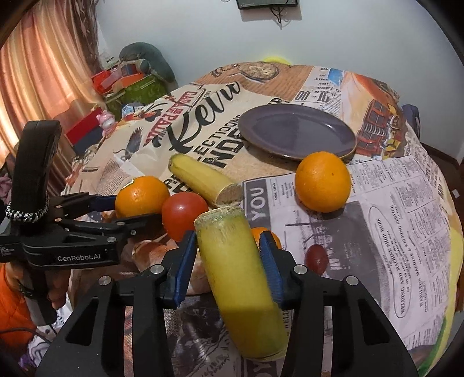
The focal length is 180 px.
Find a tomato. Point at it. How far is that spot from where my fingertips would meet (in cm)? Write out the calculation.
Where the fingertips would meet: pixel (228, 241), depth ≈ 12.9 cm
Tomato: pixel (181, 208), depth ≈ 15.6 cm
Ahead = object depth − fingertip depth = 15.6 − 12.9 = 2.7 cm
Right of the fingertips ≈ -4.1 cm
Down from the fingertips ≈ -2.2 cm
Distance = √(ahead² + right² + down²) = √(2.7² + (-4.1)² + (-2.2)²) = 5.4 cm
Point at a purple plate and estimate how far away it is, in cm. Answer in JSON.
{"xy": [286, 130], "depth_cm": 27.0}
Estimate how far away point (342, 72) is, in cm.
37.6
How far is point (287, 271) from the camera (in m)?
0.076
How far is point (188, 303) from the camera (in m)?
0.128
